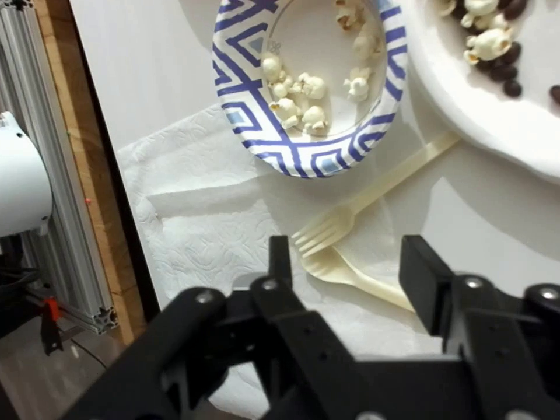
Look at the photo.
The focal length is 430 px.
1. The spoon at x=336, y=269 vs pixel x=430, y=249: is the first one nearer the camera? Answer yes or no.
No
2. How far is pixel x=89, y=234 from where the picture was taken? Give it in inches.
24.4 inches
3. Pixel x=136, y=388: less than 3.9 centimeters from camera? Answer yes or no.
No
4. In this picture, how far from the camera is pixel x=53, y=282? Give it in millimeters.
699 millimeters
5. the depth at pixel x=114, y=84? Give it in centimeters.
46.2 centimeters
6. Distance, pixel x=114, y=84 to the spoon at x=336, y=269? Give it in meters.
0.313 meters
